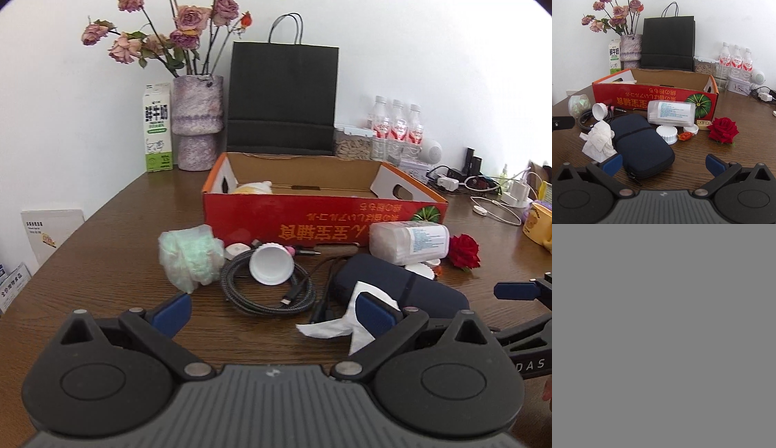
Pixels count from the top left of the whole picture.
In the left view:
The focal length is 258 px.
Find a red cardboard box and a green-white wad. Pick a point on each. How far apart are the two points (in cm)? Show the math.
Red cardboard box: at (324, 220), depth ≈ 30.2 cm
Green-white wad: at (189, 256), depth ≈ 21.2 cm
Gap in the image plane ≈ 13.6 cm
Depth gap = 30.2 − 21.2 = 9.0 cm
Straight-line distance = √(gap in the image plane² + depth gap²) = √(13.6² + 9.0²) = 16.3 cm
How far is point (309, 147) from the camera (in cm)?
60.0
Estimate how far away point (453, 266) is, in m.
0.29
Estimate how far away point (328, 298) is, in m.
0.23
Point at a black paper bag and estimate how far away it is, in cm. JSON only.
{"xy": [282, 99], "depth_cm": 54.9}
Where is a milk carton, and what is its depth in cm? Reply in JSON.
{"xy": [157, 132], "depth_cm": 57.5}
